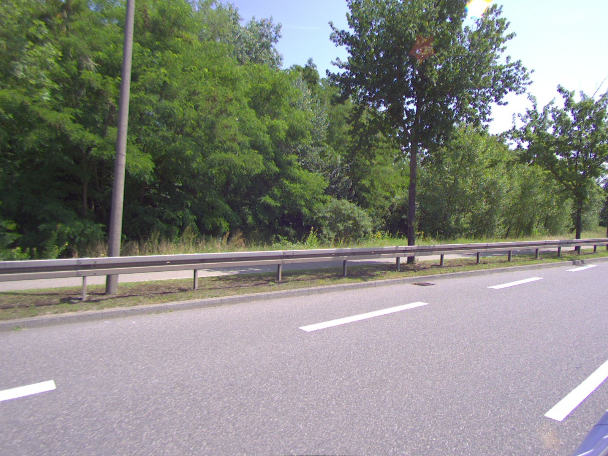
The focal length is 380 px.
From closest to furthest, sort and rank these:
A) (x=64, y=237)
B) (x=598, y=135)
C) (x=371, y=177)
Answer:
1. (x=64, y=237)
2. (x=598, y=135)
3. (x=371, y=177)

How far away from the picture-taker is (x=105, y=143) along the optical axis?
10.9 m

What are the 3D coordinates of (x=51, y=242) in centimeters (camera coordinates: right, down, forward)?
(-731, 39, 1121)

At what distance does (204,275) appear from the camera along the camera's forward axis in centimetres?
981

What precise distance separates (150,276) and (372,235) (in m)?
12.9

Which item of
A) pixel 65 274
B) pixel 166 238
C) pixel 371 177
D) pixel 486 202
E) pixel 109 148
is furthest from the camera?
pixel 486 202

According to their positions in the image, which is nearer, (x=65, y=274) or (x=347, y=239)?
(x=65, y=274)

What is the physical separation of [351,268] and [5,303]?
7930 mm

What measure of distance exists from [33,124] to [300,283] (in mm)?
9408

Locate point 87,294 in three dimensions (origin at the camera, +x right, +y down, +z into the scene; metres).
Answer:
(-3.92, 1.16, 6.97)

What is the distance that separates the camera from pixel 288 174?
18.9 m

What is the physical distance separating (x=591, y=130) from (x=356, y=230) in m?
12.9

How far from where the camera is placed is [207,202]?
1598cm

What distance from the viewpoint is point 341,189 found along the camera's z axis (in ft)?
72.0

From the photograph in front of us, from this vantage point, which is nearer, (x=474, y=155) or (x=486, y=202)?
(x=474, y=155)

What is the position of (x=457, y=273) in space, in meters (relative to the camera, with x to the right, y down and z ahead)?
(4.57, 1.30, 11.10)

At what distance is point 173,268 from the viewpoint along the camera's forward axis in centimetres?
739

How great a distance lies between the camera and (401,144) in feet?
42.2

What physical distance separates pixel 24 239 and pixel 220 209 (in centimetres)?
646

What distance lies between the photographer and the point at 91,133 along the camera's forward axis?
11.1 m

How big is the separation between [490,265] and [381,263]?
11.8 feet

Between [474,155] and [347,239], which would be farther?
[474,155]

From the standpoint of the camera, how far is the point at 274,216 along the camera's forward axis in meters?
18.7
